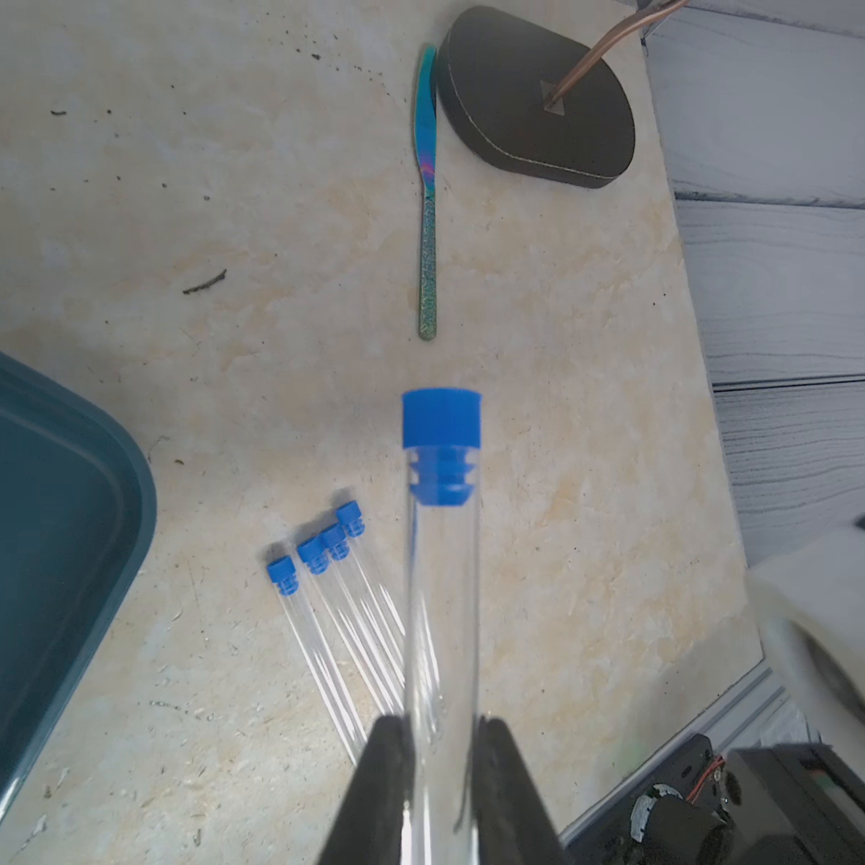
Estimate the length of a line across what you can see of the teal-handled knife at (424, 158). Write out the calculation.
Actual size ≈ 22.5 cm
Opposite edges: (424, 47), (424, 339)
Apparent size = 339 - 47 = 292 px
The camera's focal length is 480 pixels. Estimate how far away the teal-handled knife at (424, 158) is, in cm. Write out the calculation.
Distance from the camera = focal length * actual size / apparent size = 480 * 22.5 / 292 = 37.0 cm
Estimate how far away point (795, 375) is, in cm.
55.2
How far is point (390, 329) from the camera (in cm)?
35.7
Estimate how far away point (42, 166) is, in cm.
25.9
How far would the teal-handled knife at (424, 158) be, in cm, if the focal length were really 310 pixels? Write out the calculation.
Distance from the camera = focal length * actual size / apparent size = 310 * 22.5 / 292 = 23.9 cm
